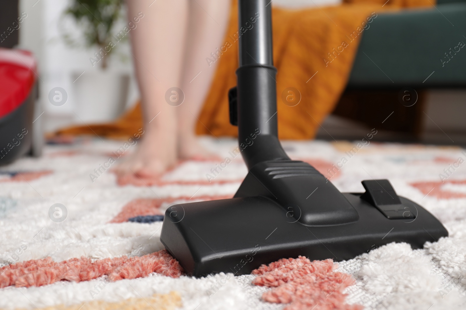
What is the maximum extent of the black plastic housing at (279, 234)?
25.5 cm.
